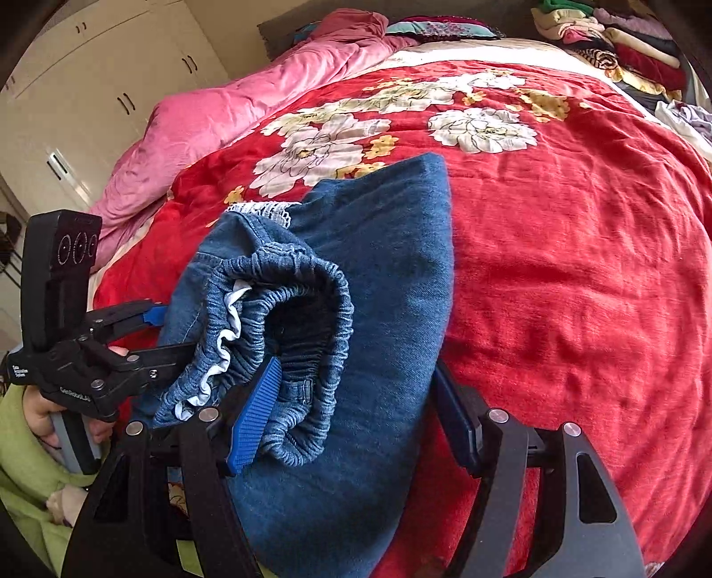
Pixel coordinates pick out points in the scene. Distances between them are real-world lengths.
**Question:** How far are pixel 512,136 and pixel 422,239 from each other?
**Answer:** 189 mm.

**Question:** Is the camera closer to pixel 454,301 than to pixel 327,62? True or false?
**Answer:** True.

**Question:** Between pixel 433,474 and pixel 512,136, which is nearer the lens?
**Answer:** Pixel 433,474.

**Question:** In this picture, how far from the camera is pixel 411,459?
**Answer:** 89 mm.

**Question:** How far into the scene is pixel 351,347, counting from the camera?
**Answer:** 113 mm.

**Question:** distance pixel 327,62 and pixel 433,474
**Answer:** 999 mm.

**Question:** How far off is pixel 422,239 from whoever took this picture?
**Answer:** 117 mm.

